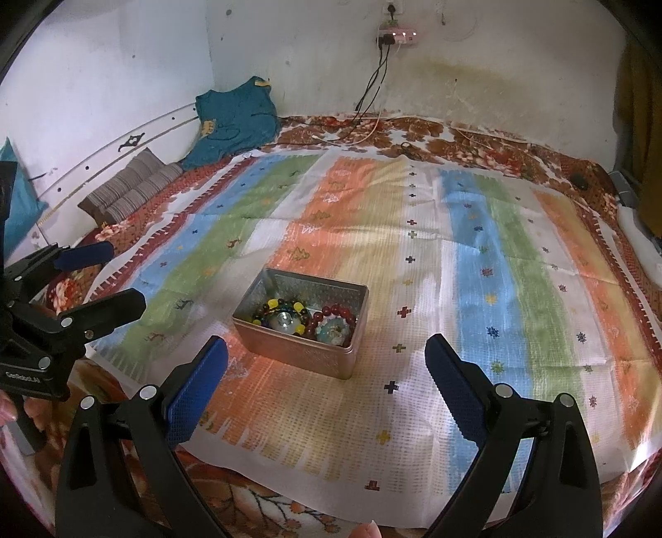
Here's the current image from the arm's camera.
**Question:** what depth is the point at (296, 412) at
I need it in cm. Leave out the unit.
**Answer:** 24.0

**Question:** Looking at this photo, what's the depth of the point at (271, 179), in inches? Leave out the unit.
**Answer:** 26.4

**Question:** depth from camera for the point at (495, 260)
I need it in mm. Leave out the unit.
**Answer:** 389

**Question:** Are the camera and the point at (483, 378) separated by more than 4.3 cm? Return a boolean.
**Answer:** True

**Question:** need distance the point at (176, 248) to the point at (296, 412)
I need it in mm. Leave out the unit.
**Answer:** 429

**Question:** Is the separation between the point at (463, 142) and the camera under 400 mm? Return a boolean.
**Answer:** False

